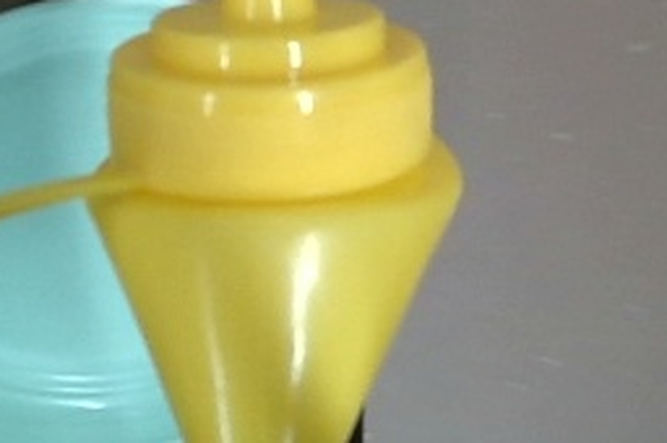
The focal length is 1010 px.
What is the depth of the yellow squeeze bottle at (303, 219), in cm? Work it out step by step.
True span ≈ 4.0 cm
Endpoints: (121, 272), (459, 175)
Apparent span = √((459 − 121)² + (272 − 175)²) = 352 px
Depth = focal length × true span / apparent span = 1010 × 4.0 / 352 = 11.5 cm
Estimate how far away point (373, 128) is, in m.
0.11
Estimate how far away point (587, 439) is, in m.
0.52
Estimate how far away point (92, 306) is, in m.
0.37
